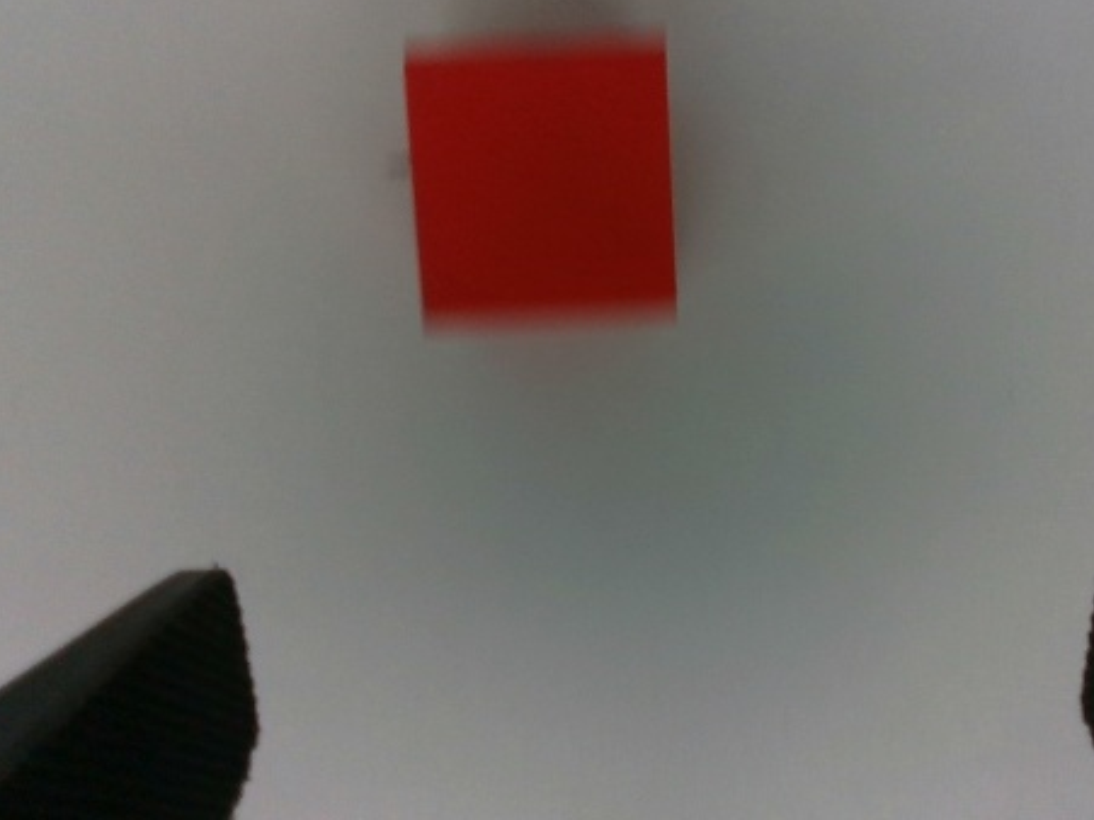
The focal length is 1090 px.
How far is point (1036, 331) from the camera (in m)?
0.262
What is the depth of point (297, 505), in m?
0.262
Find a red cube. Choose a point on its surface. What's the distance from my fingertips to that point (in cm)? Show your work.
Where the fingertips would meet: at (682, 684), depth ~ 11.9 cm
Red cube: at (537, 112), depth ~ 19.4 cm
Ahead = object depth - fingertip depth = 19.4 - 11.9 = 7.5 cm
Right of the fingertips ~ -2.1 cm
Down from the fingertips ~ -8.1 cm
Distance = sqrt(ahead**2 + right**2 + down**2) = sqrt(7.5**2 + (-2.1)**2 + (-8.1)**2) = 11.2 cm
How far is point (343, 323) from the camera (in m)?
0.257
